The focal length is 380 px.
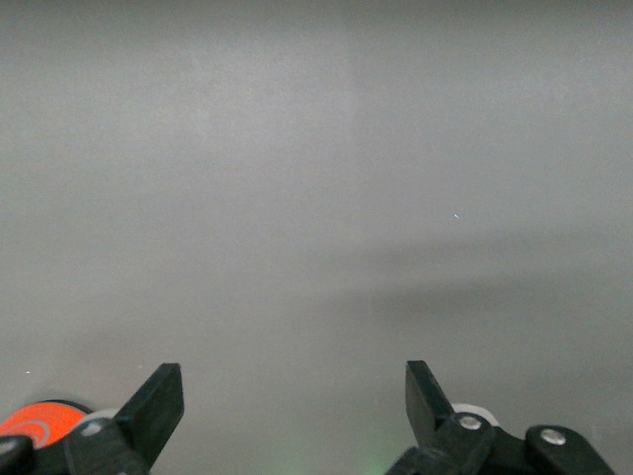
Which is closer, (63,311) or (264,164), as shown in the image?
(264,164)

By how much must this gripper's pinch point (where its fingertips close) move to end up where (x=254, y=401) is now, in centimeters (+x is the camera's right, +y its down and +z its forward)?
(-9.5, 19.7, 45.7)

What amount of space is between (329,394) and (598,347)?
43.2 cm

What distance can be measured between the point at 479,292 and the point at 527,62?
32.9 centimetres

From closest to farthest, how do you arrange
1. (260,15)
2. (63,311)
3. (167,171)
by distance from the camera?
1. (260,15)
2. (167,171)
3. (63,311)

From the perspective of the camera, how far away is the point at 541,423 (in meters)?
0.626

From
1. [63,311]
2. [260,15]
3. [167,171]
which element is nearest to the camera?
[260,15]

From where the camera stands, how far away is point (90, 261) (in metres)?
0.576

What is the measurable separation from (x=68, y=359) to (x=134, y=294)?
16.1 cm

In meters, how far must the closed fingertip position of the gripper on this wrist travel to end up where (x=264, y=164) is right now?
0.424

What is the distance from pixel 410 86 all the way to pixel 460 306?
331mm

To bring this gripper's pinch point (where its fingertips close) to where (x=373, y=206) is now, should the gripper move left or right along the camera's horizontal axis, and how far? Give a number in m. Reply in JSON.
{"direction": "right", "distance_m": 0.088}

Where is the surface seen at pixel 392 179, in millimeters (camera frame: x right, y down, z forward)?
(104, -89, 549)

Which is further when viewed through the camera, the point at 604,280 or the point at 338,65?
the point at 604,280

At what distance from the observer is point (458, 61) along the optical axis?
517 mm

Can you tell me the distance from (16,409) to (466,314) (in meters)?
0.745

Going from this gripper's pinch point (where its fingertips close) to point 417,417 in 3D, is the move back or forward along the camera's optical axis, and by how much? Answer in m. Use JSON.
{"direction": "back", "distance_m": 0.027}

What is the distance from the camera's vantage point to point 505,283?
1.899 ft

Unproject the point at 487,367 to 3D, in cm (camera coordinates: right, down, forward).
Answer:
(26.7, 20.0, 60.7)

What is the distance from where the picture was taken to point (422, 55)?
1.693 feet

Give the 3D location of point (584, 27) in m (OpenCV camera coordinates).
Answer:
(0.353, -0.286, 0.508)

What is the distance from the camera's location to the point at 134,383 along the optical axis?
616 millimetres

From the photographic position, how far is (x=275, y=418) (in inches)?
24.66

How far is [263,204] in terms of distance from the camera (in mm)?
557

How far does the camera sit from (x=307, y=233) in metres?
0.565

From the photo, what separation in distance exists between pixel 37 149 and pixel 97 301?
236 mm

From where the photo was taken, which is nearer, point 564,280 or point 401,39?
point 401,39
